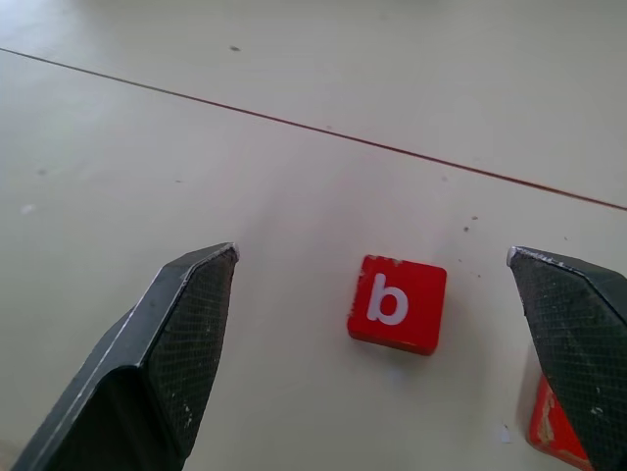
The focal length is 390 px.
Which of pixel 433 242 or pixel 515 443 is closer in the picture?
pixel 515 443

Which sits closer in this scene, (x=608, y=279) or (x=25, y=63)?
(x=608, y=279)

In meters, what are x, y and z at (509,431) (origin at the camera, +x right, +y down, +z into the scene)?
(0.060, 0.058, 0.114)

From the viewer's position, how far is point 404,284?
0.130 m

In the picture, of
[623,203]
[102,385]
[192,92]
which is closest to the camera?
[102,385]

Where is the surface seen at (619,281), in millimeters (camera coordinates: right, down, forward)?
(59, 9, 73)

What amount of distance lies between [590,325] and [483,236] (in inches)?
3.55

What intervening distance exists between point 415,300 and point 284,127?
0.116 m

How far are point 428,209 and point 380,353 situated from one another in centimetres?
6.8

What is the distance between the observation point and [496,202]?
0.542ft

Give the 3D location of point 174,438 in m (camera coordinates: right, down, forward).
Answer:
(-0.022, 0.034, 0.065)

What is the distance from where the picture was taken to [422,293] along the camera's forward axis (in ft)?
0.417

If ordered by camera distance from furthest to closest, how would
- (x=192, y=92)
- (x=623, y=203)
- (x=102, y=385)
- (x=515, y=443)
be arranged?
(x=192, y=92) → (x=623, y=203) → (x=515, y=443) → (x=102, y=385)

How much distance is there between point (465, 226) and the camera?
0.160m

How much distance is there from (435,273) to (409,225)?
0.119 feet

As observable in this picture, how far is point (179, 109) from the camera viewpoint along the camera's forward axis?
0.697 feet

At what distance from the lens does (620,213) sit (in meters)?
0.156

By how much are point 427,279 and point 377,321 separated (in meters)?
0.023

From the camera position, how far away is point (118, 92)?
22.5 centimetres

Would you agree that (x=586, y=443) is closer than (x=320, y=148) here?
Yes

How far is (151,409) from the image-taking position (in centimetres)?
6.1

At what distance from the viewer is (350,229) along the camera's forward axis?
0.535 feet

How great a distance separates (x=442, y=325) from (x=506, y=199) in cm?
6.8
